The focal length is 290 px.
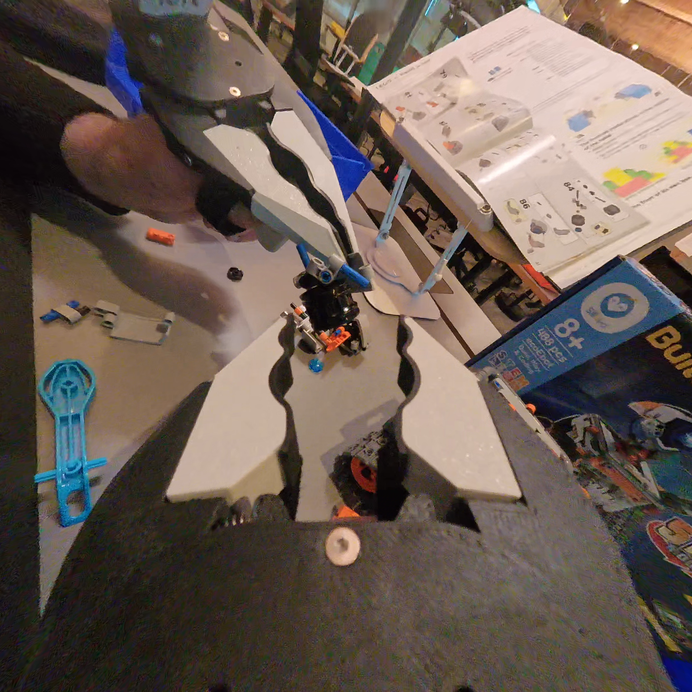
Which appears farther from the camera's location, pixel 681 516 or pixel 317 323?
pixel 681 516

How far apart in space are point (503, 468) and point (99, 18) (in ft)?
2.241

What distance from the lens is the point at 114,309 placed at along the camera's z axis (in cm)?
22.3

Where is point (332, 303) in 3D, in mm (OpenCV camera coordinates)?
(-8, -25, 172)

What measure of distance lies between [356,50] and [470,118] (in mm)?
3023

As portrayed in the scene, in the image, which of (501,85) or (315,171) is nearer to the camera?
(315,171)

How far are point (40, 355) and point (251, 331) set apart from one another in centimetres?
14.6

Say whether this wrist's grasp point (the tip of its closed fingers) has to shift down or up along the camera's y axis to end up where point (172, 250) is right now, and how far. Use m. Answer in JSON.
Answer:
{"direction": "up", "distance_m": 0.083}

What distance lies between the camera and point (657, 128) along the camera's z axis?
1.121ft

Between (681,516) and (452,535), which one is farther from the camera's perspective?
(681,516)

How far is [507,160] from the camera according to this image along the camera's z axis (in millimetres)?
350

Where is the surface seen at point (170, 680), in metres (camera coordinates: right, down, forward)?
(-0.022, 0.042, 0.037)

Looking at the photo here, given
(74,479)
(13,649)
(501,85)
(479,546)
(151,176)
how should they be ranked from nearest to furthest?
(479,546) < (13,649) < (74,479) < (151,176) < (501,85)

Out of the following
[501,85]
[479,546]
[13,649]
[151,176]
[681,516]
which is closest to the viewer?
[479,546]

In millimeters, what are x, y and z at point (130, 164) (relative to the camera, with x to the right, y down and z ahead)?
(-144, -121, 193)

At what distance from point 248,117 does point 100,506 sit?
0.671 ft

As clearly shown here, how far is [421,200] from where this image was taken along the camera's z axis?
3031mm

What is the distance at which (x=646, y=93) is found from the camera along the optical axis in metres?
0.361

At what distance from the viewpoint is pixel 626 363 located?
264 millimetres

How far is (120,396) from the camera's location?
199mm

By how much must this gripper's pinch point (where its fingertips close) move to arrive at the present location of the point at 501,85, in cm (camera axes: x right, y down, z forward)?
(22.1, -35.5, 26.0)

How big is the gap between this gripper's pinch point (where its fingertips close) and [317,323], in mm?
33

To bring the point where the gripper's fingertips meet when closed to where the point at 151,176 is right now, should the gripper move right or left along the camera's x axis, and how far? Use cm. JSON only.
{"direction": "left", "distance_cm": 12.9}

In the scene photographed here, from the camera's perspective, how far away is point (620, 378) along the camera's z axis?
26.8 centimetres

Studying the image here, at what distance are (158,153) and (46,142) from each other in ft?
0.352

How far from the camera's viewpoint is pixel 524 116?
0.370 meters
